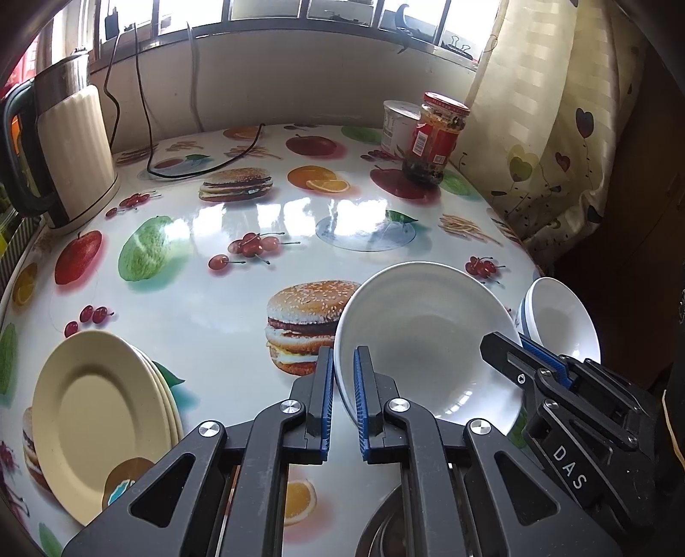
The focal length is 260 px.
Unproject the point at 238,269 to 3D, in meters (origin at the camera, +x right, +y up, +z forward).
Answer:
(-0.089, 0.015, 0.218)

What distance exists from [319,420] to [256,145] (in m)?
0.416

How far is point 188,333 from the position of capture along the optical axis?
17.6 centimetres

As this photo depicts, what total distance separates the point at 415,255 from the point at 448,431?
0.704 feet

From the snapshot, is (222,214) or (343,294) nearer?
(343,294)

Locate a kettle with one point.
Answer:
[69,150]

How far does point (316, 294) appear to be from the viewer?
21.6 centimetres

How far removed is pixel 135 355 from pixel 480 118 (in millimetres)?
616

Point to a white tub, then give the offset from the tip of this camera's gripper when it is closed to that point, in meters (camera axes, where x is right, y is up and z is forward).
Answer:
(396, 124), offset (0.088, 0.287, 0.216)

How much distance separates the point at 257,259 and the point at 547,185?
0.583 m

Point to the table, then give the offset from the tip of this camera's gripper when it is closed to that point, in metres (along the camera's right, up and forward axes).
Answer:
[240,300], offset (-0.080, 0.024, 0.070)

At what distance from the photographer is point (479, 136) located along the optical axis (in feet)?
1.345

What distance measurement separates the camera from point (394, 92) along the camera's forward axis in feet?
1.411

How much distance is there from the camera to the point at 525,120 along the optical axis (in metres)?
0.323

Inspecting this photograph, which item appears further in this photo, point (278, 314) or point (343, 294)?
point (343, 294)

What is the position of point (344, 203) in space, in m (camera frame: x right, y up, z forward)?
(0.005, 0.098, 0.295)

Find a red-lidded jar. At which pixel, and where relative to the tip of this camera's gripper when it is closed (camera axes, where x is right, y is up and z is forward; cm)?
(435, 142), offset (12.5, 22.6, 16.3)

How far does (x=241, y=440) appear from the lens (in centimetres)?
6.5

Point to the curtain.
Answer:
(552, 129)

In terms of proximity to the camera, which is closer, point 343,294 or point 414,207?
point 343,294

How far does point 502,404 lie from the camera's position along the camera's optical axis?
11.8cm

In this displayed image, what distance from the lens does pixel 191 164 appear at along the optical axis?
0.313 meters
